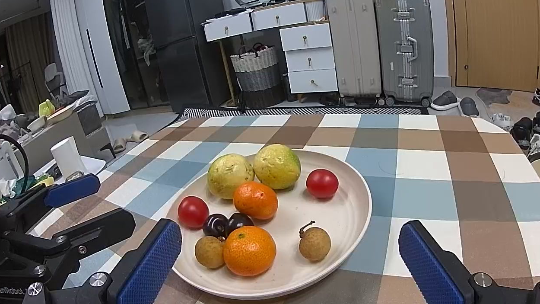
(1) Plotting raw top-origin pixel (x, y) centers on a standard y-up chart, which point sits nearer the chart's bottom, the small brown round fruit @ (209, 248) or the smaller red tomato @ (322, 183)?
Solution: the smaller red tomato
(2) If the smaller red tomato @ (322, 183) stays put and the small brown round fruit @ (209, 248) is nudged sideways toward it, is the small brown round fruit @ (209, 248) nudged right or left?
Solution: right
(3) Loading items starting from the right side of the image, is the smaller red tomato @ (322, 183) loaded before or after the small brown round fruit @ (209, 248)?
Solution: before
